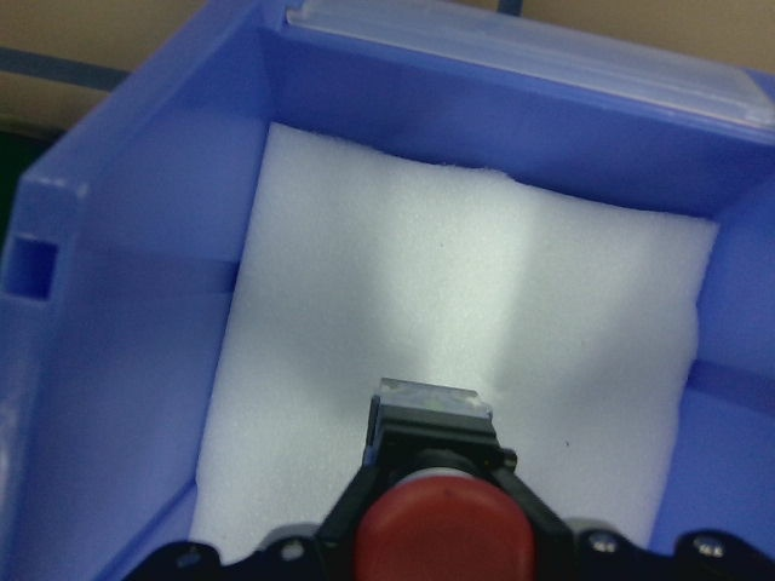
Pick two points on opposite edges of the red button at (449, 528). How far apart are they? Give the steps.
Real span ≈ 3.5 cm
Edge pixels: (359, 528), (529, 528)
Span in pixels = 529 − 359 = 170 px
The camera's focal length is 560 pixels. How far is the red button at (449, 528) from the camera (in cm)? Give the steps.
Distance from the camera = focal length × real span ÷ span in pixels = 560 × 3.5 ÷ 170 = 11.5 cm
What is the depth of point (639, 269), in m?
0.211
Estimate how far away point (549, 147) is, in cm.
19.6
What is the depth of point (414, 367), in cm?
21.1
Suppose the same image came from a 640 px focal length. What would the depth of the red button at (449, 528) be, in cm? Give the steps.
Distance from the camera = focal length × real span ÷ span in pixels = 640 × 3.5 ÷ 170 = 13.2 cm
